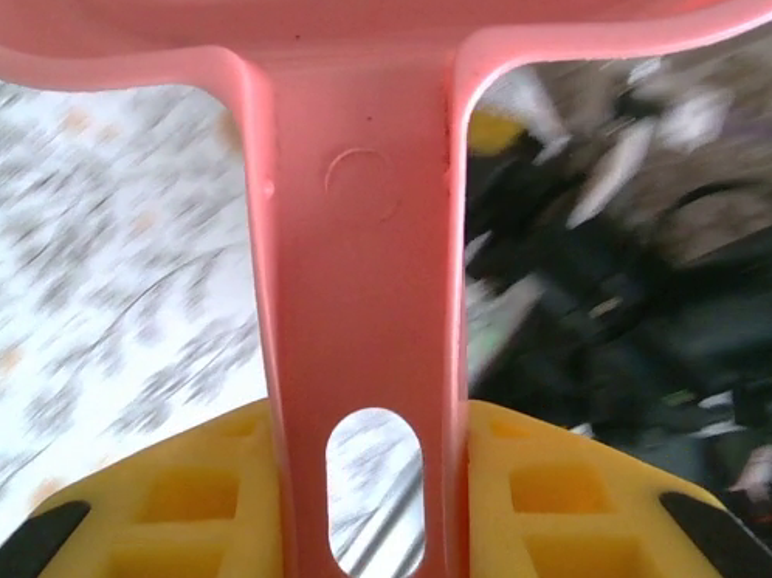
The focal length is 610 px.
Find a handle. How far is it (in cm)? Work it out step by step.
Location: (354, 178)
Edge pixels: (263, 331), (461, 315)
Size in pixels = √((461 - 263)² + (331 - 315)²) = 199 px
Physical size ≈ 2.3 cm
Distance = focal length · physical size / size in pixels = 610 · 2.3 / 199 = 7.1 cm
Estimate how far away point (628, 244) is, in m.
0.29
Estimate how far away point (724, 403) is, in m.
0.28
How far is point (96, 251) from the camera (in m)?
0.33
